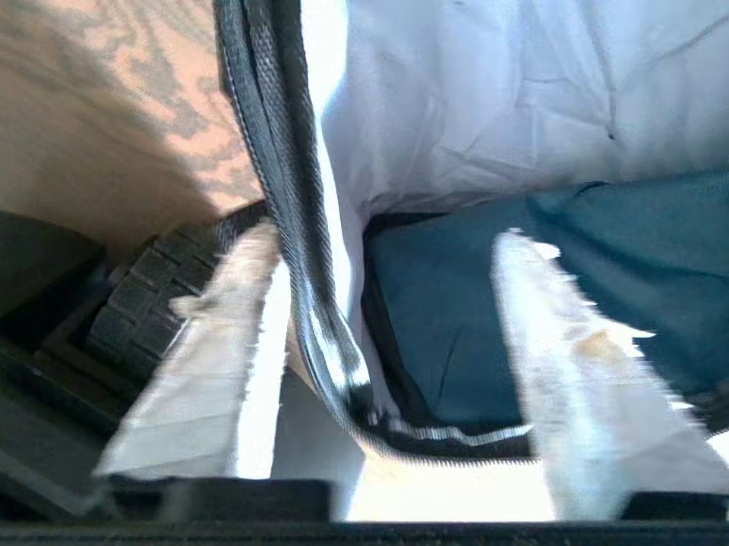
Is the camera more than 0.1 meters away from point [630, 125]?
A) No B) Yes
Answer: B
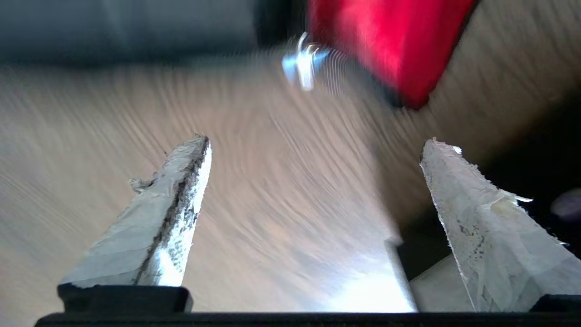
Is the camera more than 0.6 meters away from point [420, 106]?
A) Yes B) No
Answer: B
